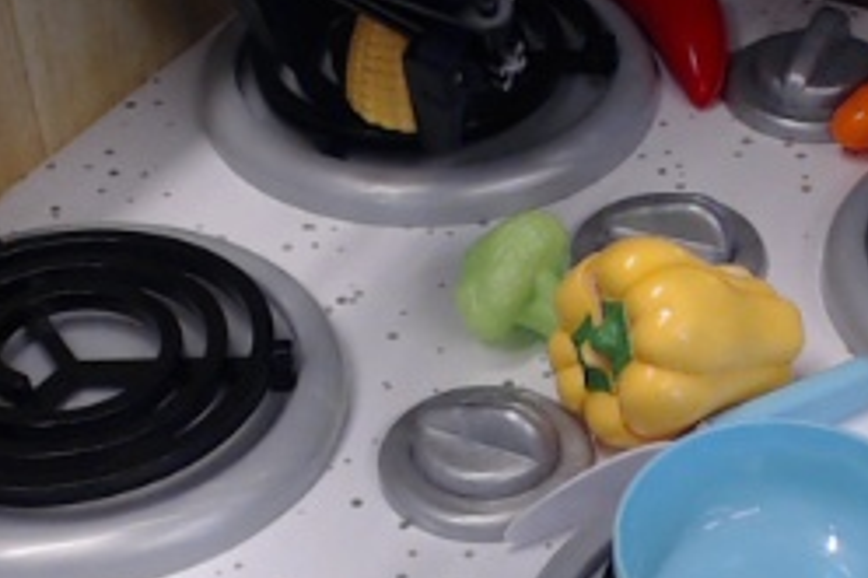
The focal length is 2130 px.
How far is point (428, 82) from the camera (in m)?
0.552
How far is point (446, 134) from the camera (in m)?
0.578
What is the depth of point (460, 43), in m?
0.543
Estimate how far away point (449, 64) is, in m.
0.543
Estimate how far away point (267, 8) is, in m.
0.580
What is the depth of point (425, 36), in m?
0.550
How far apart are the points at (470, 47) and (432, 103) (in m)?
0.022
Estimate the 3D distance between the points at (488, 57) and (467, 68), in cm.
0.8
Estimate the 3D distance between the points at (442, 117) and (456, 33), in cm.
3.1
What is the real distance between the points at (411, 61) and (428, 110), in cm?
2.3
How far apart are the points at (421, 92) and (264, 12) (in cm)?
5.5
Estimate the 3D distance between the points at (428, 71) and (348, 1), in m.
0.035
